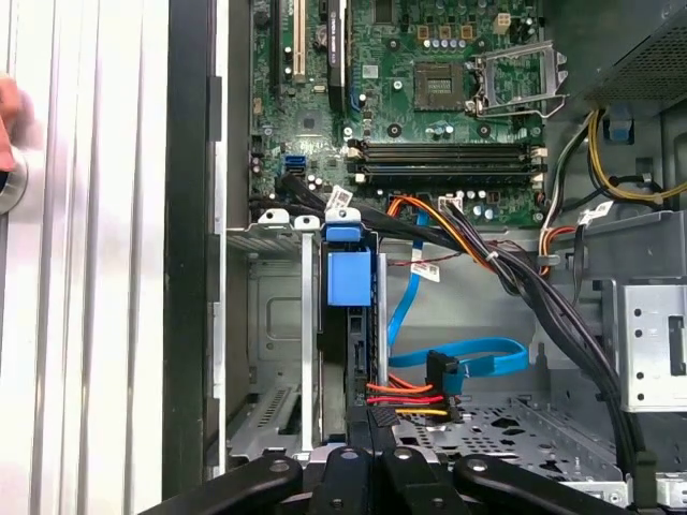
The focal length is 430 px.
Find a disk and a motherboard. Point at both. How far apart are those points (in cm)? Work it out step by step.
Disk: pixel (349, 281), depth ≈ 20.8 cm
Motherboard: pixel (429, 107), depth ≈ 35.3 cm
Gap in the image plane ≈ 15.4 cm
Depth gap = 35.3 − 20.8 = 14.5 cm
Straight-line distance = √(gap in the image plane² + depth gap²) = √(15.4² + 14.5²) = 21.2 cm
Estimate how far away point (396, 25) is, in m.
0.359
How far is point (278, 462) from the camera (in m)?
0.112
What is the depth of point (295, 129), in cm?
35.4
